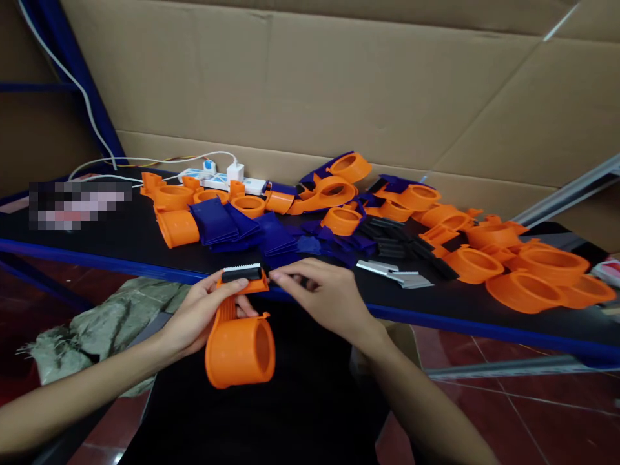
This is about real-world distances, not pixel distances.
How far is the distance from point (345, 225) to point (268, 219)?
15.6 cm

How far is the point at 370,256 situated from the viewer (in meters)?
0.425

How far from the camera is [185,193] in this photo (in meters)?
0.379

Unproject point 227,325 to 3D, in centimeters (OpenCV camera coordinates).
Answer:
(-9.0, 13.4, 21.7)

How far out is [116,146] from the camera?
43.6 centimetres

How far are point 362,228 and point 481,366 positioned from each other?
1.886 ft

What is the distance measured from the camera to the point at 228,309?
0.838 feet

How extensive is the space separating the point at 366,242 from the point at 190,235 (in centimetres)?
33.1

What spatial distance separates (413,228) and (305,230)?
0.281 meters

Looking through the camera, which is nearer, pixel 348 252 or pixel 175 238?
pixel 175 238

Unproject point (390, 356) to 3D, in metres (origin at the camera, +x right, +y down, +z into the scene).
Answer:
(0.083, 0.175, 0.248)

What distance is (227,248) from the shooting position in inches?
12.69

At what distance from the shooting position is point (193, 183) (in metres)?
0.417

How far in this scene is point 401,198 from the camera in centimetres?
57.3

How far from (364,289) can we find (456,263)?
0.572 ft

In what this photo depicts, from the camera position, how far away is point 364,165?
45.7cm

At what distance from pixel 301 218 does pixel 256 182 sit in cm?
17.5

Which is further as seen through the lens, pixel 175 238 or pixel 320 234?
pixel 320 234

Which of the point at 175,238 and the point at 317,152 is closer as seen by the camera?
the point at 175,238

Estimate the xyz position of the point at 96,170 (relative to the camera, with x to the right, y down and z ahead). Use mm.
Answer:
(-568, -220, 449)

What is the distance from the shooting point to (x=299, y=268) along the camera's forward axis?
0.835 feet
